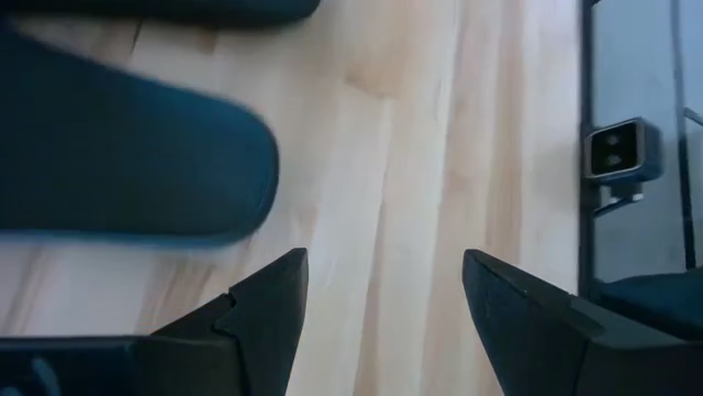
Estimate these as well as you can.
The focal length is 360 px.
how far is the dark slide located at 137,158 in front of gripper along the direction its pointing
8.9 centimetres

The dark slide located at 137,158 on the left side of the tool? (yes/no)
yes

